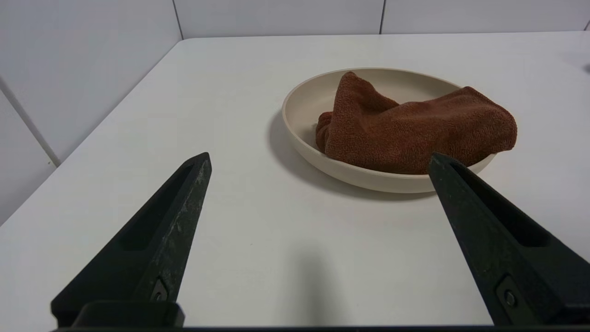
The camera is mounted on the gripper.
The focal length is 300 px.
[request] What depth would a depth sensor at the camera report for the spot at pixel (341,80) in inches?
[reply] About 10.0 inches.
[request] How far apart, point to point, are the spot at pixel (159,16) and the spot at pixel (452,40) in inches?
[reply] About 19.9 inches.
[request] How far off is the spot at pixel (441,126) from the spot at pixel (341,80) in inches?
[reply] About 3.5 inches.
[request] Depth-wise, which is further back, the spot at pixel (32,147) or the spot at pixel (159,16)?
[reply] The spot at pixel (159,16).
[request] How far is the spot at pixel (441,126) from where the picture was taken in inches?
[reply] About 9.2 inches.
[request] Which sits in front relative to the camera, the spot at pixel (47,186) or the spot at pixel (452,40)?
[reply] The spot at pixel (47,186).
[request] The spot at pixel (419,220) is how far from the camera in inches?
[reply] About 9.5 inches.
